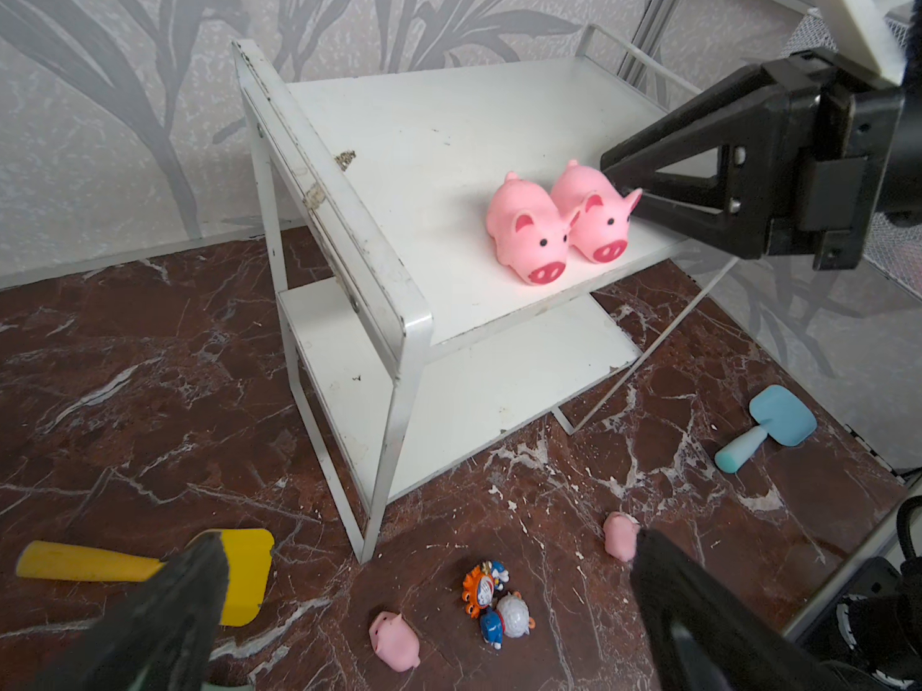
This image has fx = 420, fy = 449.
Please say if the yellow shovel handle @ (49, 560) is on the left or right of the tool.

left

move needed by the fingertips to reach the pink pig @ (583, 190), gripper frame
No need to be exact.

3 inches right, 2 inches up, 5 inches forward

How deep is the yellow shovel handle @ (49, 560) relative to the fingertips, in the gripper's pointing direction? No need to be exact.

around 7 inches

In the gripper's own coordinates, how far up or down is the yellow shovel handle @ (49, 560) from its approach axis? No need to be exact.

9 inches down

